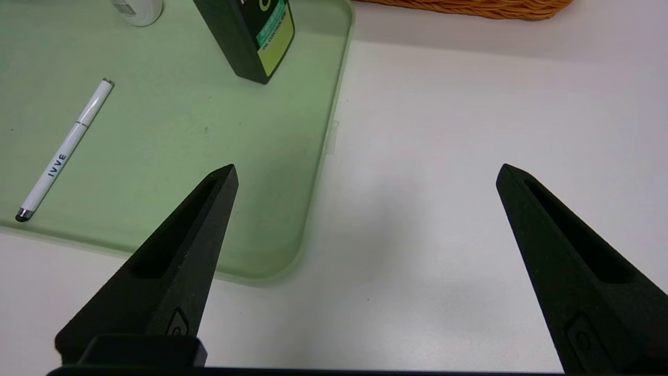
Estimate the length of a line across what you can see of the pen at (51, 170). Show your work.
Real size ~ 14.2 cm
Edge pixels: (19, 221), (110, 80)
Size in pixels = sqrt((110 - 19)**2 + (221 - 80)**2) = 168 px
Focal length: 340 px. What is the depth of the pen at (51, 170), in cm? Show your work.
Depth = focal length * real size / size in pixels = 340 * 14.2 / 168 = 28.7 cm
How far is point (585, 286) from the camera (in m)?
0.076
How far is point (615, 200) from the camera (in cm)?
25.8
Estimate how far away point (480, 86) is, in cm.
30.3
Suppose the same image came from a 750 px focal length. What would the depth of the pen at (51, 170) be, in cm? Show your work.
Depth = focal length * real size / size in pixels = 750 * 14.2 / 168 = 63.4 cm
